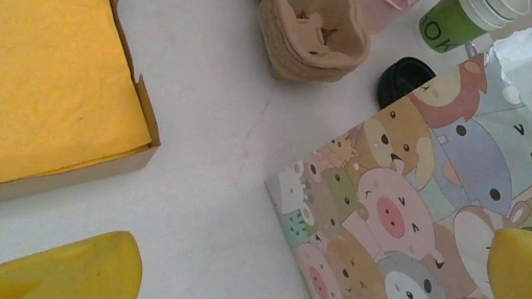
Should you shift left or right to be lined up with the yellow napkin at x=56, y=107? left
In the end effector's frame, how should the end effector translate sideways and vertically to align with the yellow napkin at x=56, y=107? 19.2 cm left and 6.7 cm down
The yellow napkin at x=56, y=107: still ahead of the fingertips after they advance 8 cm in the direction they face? yep
